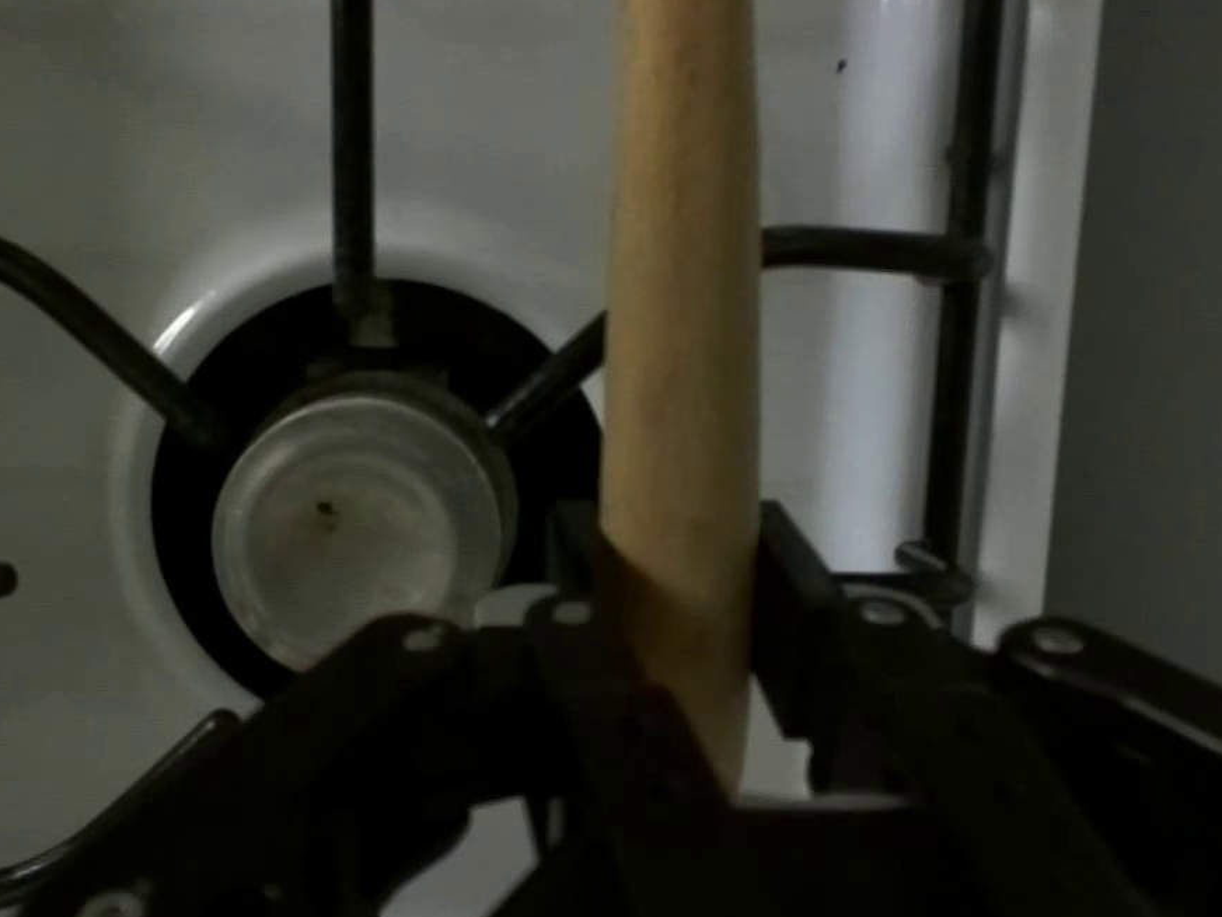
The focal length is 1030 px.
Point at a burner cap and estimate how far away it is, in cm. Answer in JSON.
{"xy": [363, 523], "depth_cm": 21.2}
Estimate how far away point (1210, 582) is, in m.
0.256
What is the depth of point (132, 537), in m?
0.226
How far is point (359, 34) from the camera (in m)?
0.165
